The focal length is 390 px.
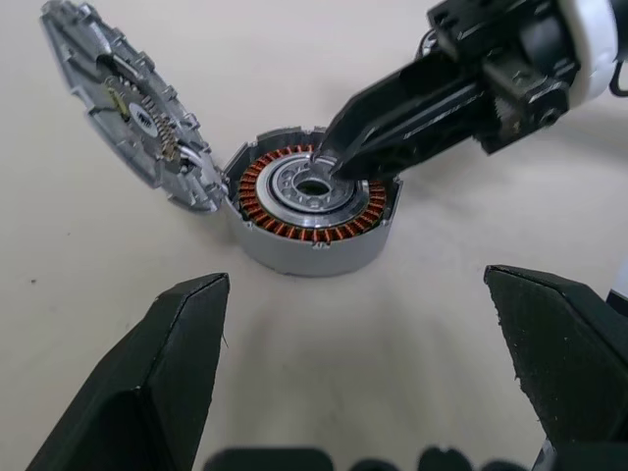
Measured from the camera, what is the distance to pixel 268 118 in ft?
0.865

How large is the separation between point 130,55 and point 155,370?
0.142 meters

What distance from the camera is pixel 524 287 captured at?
0.087m

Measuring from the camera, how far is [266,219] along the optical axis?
0.579 ft

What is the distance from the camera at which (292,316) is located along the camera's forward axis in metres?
0.173

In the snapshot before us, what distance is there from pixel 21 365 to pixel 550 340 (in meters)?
0.178

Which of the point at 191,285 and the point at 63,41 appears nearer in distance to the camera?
the point at 191,285

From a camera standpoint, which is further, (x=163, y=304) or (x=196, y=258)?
(x=196, y=258)

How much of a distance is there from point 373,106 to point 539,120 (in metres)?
0.077

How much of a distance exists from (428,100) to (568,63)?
5.0 cm

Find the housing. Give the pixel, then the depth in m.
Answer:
[312, 201], 0.184 m

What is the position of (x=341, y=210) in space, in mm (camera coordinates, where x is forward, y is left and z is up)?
(182, -12, 13)

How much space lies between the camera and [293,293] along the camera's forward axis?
0.181 m

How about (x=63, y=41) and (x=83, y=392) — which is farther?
(x=63, y=41)

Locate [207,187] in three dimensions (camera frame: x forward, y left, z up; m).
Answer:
(0.156, 0.043, 0.020)

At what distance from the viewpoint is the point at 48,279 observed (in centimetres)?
17.1

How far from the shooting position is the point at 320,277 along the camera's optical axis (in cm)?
18.8

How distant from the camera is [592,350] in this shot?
0.213 ft
